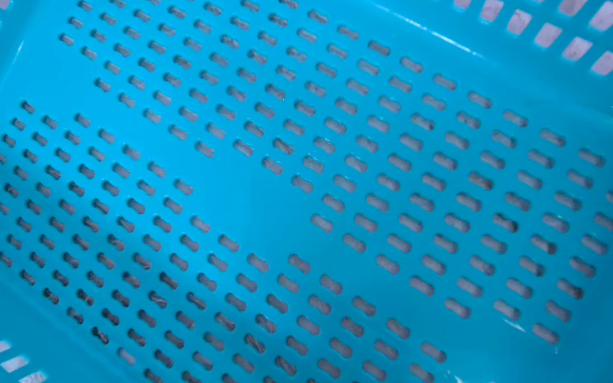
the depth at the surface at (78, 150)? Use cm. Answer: 17.3
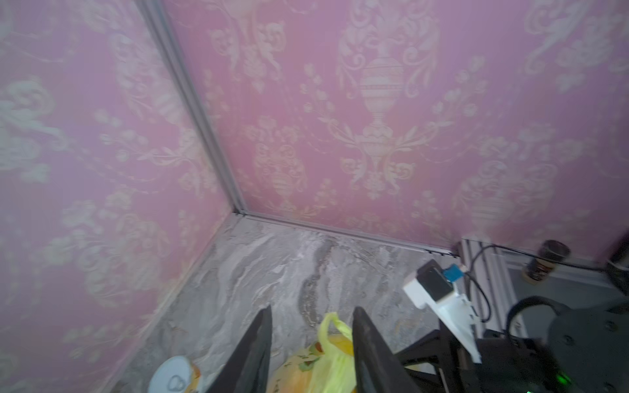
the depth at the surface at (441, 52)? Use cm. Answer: 37.5
